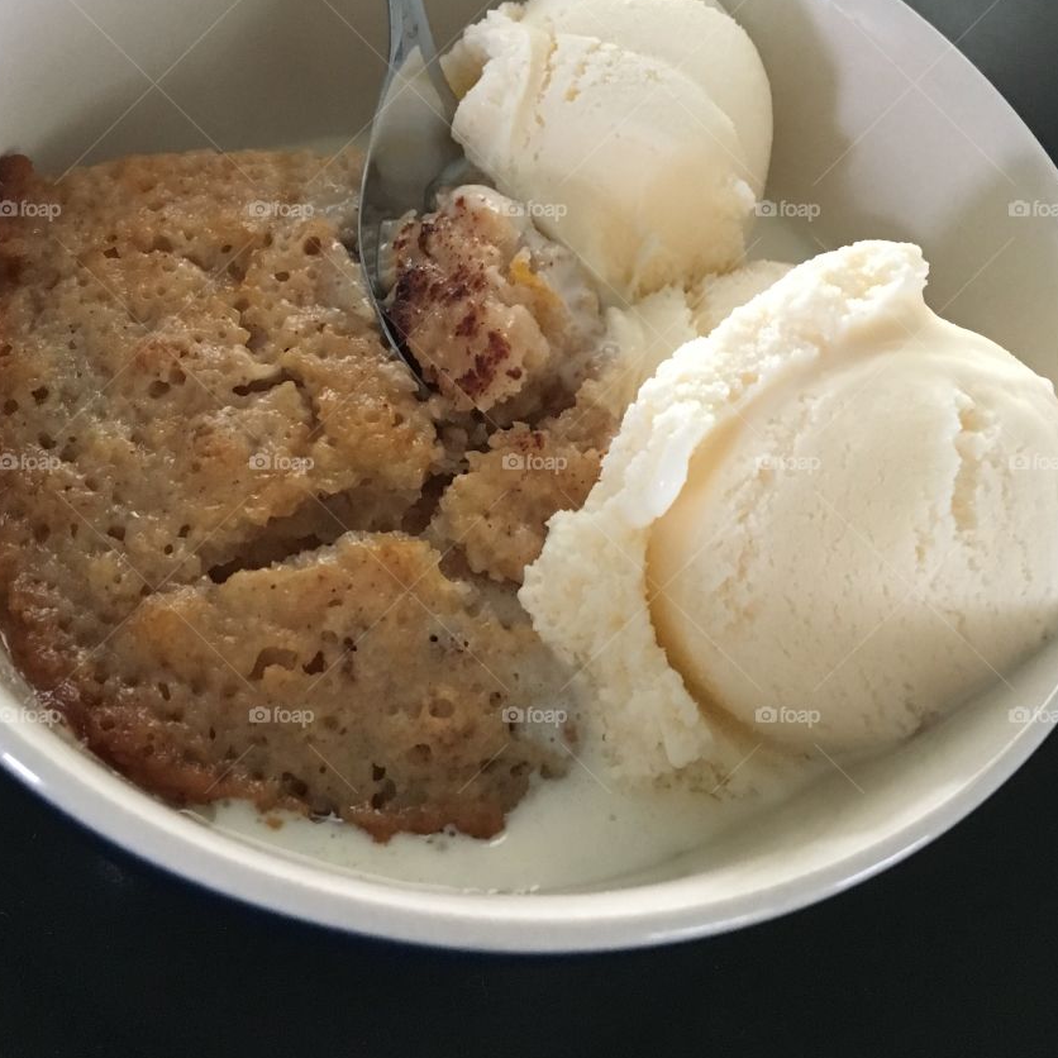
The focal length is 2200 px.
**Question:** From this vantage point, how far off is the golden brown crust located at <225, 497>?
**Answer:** The camera is 9.6 inches from the golden brown crust located at <225, 497>.

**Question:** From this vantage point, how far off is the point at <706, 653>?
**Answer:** The camera is 9.4 inches from the point at <706, 653>.

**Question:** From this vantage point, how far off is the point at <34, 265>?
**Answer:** The camera is 10.2 inches from the point at <34, 265>.

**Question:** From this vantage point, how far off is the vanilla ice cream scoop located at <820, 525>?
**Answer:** The camera is 9.2 inches from the vanilla ice cream scoop located at <820, 525>.

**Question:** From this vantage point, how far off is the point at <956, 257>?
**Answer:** The camera is 10.9 inches from the point at <956, 257>.

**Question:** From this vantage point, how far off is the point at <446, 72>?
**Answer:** The camera is 11.0 inches from the point at <446, 72>.

